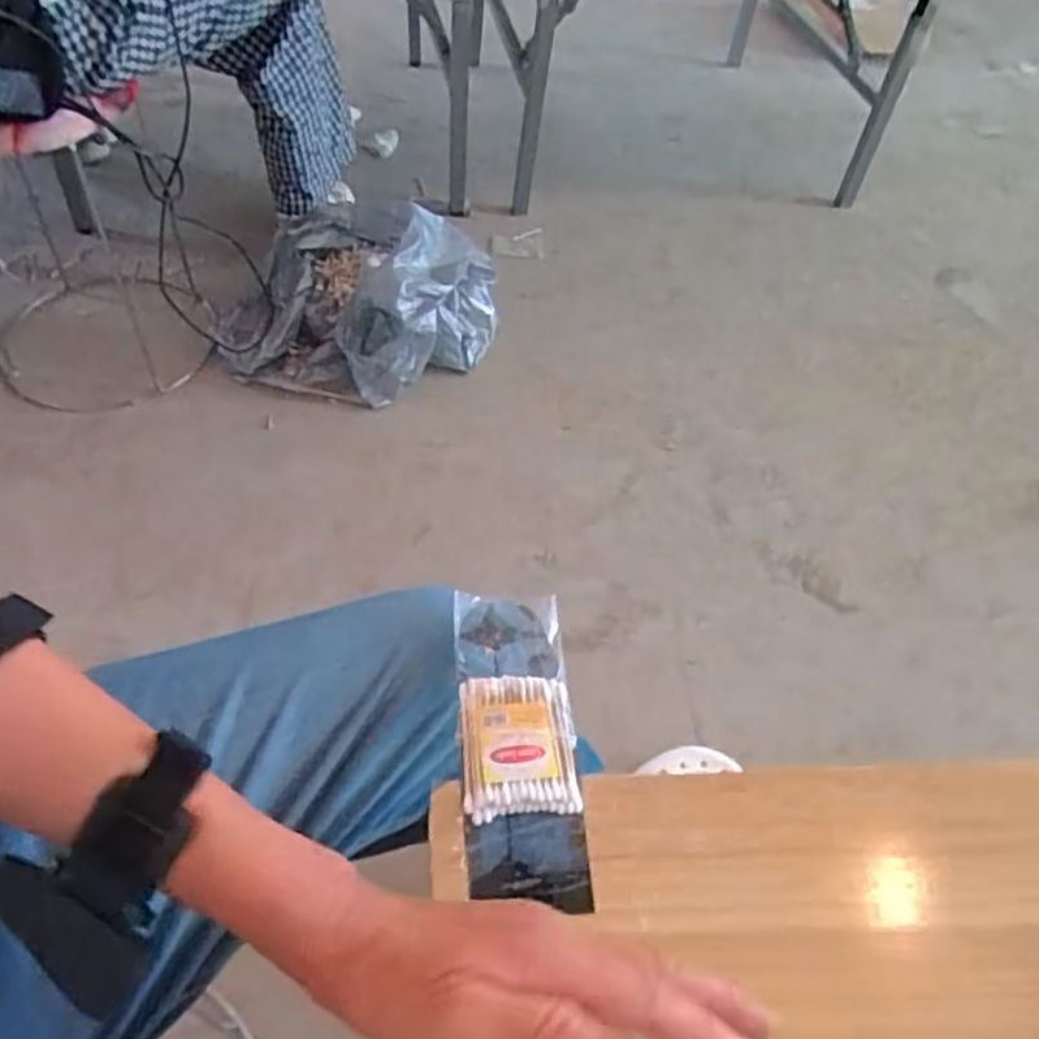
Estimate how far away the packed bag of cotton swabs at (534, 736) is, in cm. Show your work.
Endpoints: (509, 599), (534, 900)
True size ≈ 16.3 cm
Apparent size = √((534 − 509)² + (900 − 599)²) = 302 px
Focal length ≈ 820 px
Depth = focal length × true size / apparent size = 820 × 16.3 / 302 = 44.3 cm
